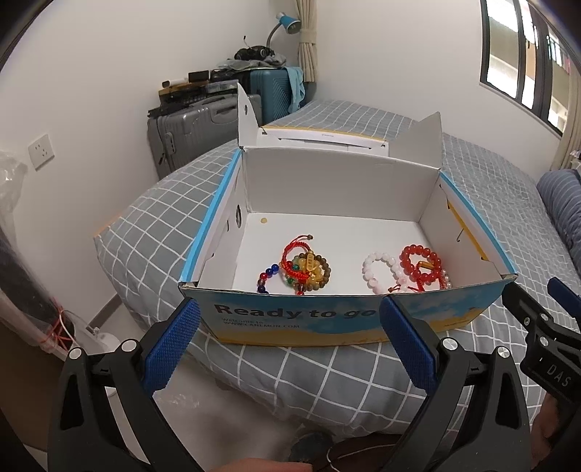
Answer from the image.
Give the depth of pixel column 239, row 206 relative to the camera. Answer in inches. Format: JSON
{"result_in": 12.6}
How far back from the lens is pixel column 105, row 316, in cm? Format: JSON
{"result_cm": 72.2}
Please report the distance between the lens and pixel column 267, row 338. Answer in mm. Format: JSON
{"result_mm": 206}
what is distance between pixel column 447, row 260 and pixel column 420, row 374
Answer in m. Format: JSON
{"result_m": 0.305}
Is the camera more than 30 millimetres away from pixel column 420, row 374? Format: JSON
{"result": true}
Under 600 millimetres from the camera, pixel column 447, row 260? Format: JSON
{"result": true}
